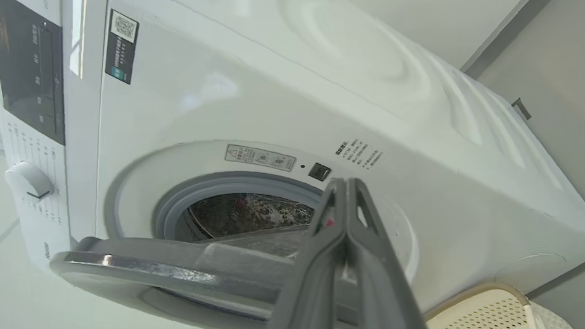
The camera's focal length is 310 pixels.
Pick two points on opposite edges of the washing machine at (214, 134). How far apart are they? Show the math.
Physical size ≈ 86.9 cm
Edge pixels: (2, 134), (532, 134)
Apparent size = 532 - 2 = 530 px
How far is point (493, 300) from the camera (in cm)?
50.4
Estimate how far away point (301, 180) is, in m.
0.389
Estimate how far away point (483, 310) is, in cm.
53.0
